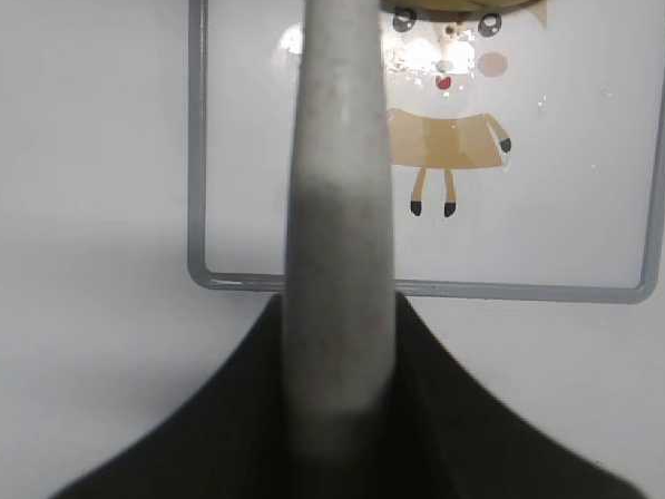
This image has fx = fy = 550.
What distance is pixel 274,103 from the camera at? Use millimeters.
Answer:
243
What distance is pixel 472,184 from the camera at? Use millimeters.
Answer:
250
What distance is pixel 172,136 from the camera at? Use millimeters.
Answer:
251
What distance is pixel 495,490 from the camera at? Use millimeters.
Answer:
58
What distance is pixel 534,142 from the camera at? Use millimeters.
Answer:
246
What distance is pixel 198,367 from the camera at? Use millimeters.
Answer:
272
